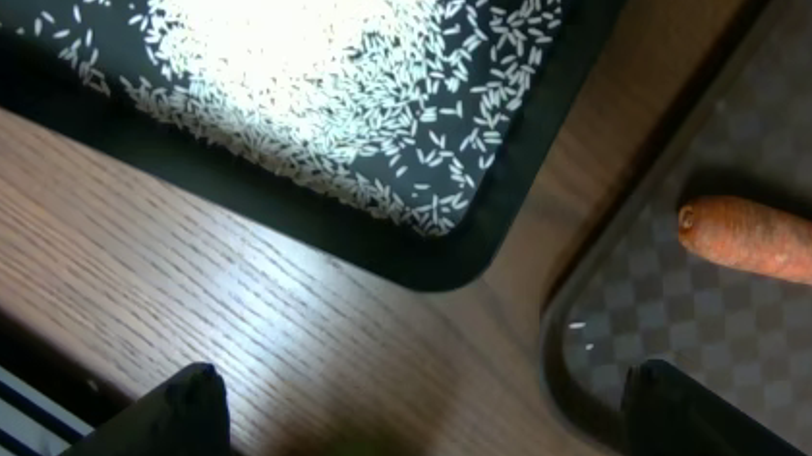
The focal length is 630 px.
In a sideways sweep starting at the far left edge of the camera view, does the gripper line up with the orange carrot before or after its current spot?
after

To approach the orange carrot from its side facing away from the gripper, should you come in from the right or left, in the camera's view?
right

